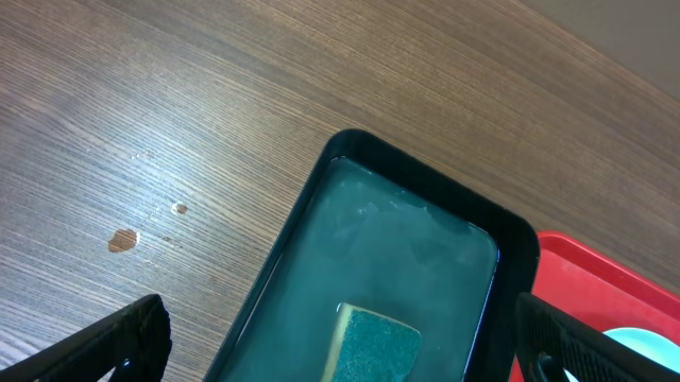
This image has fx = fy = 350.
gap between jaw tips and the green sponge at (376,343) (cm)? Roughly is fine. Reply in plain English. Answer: It's 15 centimetres.
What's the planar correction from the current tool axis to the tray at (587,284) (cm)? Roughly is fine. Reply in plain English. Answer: Aligning the claw with the tray at (587,284) in the gripper's own frame takes 23 centimetres right and 14 centimetres down.
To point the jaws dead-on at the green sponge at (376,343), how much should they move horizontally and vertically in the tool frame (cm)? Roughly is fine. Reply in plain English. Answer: It's 2 centimetres right and 12 centimetres down in the gripper's frame.
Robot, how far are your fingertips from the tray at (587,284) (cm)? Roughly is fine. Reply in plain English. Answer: About 32 centimetres straight-line.
